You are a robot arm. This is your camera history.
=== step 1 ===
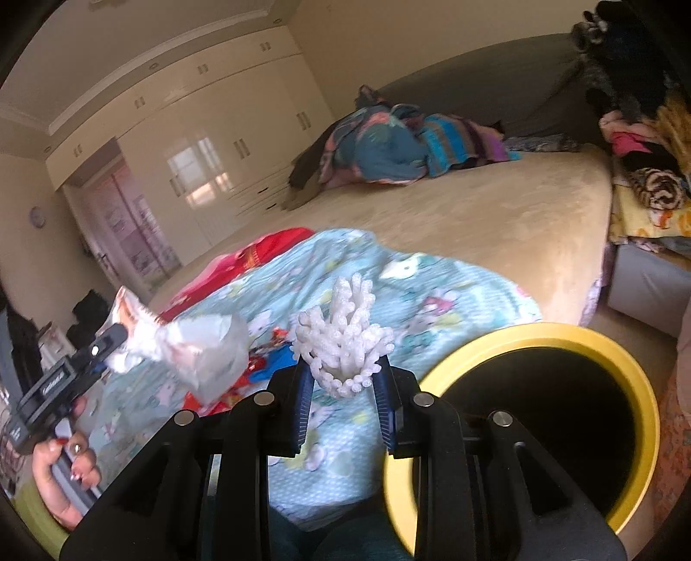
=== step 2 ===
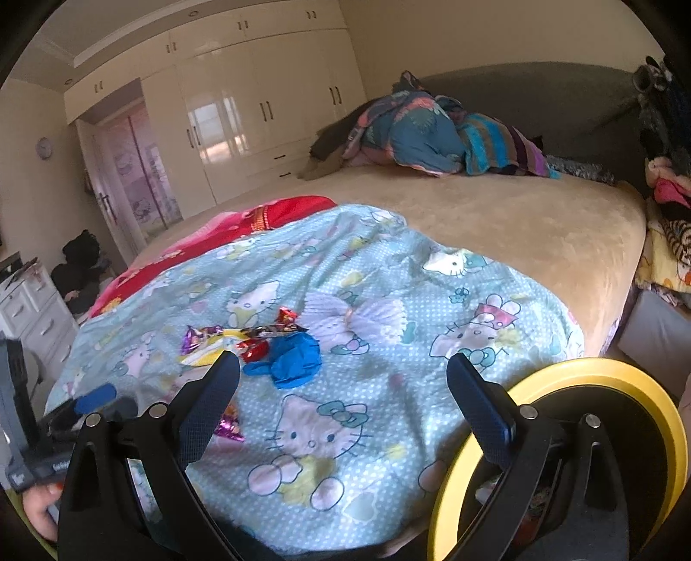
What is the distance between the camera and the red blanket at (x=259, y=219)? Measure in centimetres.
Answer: 73.6
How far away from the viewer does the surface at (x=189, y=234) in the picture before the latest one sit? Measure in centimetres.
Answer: 248.7
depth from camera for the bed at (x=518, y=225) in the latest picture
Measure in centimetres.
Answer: 48.4
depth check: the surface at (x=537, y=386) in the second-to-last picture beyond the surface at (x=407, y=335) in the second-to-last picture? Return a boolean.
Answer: False
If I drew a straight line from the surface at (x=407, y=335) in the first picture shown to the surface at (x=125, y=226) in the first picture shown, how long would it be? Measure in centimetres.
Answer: 389.4
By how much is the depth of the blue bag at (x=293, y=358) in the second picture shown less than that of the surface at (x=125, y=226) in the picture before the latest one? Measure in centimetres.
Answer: 237.2
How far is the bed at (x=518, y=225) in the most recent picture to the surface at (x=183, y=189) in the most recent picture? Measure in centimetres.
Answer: 281.6
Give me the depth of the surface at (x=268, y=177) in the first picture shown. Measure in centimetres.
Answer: 270.6
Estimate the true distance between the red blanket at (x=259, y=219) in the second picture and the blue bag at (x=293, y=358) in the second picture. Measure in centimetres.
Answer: 58.2
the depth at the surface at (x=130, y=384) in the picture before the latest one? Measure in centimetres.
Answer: 49.2
